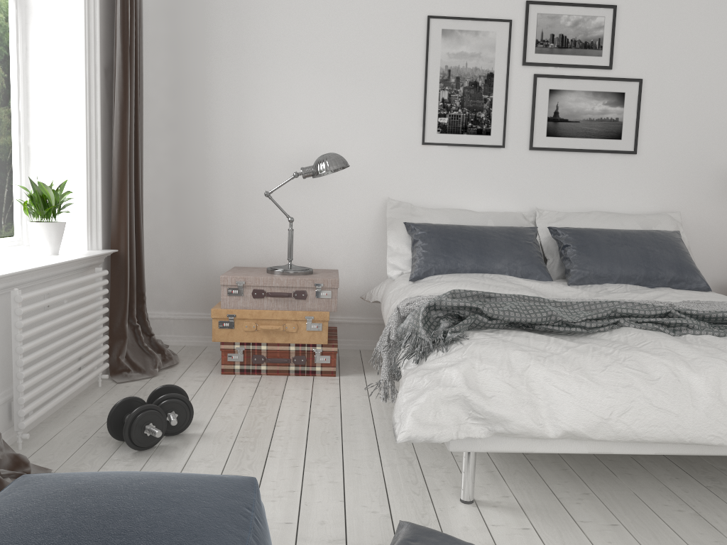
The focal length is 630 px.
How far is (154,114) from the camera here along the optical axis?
4003mm

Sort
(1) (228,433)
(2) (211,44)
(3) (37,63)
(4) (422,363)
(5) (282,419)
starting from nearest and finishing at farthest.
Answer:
1. (4) (422,363)
2. (1) (228,433)
3. (5) (282,419)
4. (3) (37,63)
5. (2) (211,44)

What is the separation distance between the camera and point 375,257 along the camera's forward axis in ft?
13.7

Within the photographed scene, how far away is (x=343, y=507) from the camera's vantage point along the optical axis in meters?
2.01

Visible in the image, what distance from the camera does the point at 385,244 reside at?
13.7 feet

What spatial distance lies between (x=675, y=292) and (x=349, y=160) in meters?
2.07

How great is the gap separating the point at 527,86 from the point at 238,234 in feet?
6.95

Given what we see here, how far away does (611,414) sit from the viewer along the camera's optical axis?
1.88 metres

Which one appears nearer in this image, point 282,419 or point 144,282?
point 282,419

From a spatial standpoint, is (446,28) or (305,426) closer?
(305,426)

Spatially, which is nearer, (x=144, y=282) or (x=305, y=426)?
(x=305, y=426)

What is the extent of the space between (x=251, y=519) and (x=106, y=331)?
225cm

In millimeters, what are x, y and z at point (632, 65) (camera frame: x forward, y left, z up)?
(4117, -1757, 1353)

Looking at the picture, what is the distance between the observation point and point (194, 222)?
4089mm

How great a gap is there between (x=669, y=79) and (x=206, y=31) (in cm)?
301

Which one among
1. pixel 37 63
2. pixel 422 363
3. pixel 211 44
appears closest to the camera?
pixel 422 363

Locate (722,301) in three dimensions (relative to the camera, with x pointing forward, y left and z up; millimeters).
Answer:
(2858, -1629, -134)

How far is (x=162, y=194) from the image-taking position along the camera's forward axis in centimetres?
406

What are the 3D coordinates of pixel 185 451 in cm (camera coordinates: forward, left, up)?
(241, 68, -69)

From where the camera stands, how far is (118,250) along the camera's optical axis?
11.1 ft

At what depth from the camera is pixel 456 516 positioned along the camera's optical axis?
6.49ft

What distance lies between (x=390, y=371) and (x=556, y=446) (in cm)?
84

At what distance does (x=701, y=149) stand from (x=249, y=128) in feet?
9.81
